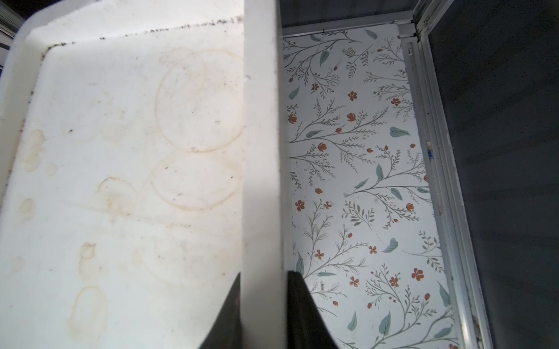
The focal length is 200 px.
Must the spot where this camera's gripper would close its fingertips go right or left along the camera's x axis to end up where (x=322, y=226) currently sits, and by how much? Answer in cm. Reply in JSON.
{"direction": "right", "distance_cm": 8.3}

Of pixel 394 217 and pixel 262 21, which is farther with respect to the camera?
pixel 394 217

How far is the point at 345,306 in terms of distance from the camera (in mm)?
301

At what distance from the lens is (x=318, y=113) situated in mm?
365

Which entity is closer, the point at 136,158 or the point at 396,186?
the point at 136,158

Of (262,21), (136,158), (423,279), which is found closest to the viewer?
(262,21)

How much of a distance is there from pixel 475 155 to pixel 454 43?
0.19 m

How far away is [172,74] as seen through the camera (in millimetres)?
128

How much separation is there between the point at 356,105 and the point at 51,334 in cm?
42.4

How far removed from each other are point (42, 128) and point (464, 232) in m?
0.55

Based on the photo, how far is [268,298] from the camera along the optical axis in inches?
2.64

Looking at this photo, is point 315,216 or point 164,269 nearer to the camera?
point 164,269

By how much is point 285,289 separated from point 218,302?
0.05 metres

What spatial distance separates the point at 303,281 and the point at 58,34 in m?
0.23

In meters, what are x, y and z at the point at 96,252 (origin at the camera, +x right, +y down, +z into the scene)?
(-0.103, 0.044, 0.114)

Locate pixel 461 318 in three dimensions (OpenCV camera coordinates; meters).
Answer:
(0.292, 0.210, 0.300)

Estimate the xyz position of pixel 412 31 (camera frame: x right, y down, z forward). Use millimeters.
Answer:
(283, -265, 394)

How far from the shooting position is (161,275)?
0.352 feet

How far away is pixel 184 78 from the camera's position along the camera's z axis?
126 mm

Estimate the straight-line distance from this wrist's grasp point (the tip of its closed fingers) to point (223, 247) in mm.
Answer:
32

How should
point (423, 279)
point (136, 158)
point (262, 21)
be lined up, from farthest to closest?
1. point (423, 279)
2. point (136, 158)
3. point (262, 21)

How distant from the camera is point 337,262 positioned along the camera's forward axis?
0.31 meters

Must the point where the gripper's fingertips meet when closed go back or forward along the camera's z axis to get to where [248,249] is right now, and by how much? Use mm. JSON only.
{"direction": "back", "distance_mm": 23}

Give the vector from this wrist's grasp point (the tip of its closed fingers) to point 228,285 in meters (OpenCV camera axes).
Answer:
(-0.024, 0.005, 0.008)

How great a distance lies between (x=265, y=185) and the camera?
0.247 feet

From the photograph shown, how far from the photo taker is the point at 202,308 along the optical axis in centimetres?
10.2

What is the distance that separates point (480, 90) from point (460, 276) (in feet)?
0.92
